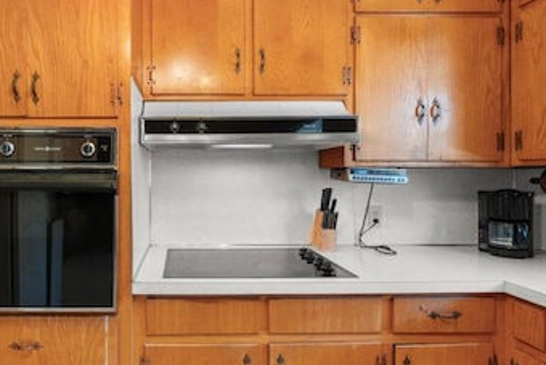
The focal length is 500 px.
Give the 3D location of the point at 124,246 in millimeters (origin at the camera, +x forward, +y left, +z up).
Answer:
(1673, 517, -223)

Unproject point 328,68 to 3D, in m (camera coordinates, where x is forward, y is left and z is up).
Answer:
(2.30, -0.23, 0.51)

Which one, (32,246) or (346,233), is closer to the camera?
(32,246)

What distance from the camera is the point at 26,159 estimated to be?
1.60 metres

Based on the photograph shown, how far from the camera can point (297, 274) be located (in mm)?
2152

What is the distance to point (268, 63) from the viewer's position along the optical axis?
2.26 metres

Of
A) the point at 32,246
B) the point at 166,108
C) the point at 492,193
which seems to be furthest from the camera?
the point at 492,193

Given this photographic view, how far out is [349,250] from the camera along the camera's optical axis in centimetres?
251

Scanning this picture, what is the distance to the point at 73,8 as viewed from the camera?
5.34 ft

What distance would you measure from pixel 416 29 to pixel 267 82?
28.0 inches

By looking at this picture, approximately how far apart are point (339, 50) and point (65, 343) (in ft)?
5.46

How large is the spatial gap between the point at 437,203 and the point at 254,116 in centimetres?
123

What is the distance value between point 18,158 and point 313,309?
3.83ft

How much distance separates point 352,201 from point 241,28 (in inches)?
40.9

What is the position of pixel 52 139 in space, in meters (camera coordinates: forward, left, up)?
(1.62, 0.76, 0.15)

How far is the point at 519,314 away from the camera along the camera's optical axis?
1.89 metres

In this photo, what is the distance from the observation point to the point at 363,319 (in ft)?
6.16

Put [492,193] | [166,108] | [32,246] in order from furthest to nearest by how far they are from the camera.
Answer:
[492,193] > [166,108] > [32,246]

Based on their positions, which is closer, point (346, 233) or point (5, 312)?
point (5, 312)

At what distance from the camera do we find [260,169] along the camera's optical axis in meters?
2.55

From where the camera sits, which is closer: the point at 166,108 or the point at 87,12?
the point at 87,12

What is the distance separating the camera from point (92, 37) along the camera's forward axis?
5.40 ft

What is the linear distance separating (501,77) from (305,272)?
4.12 feet
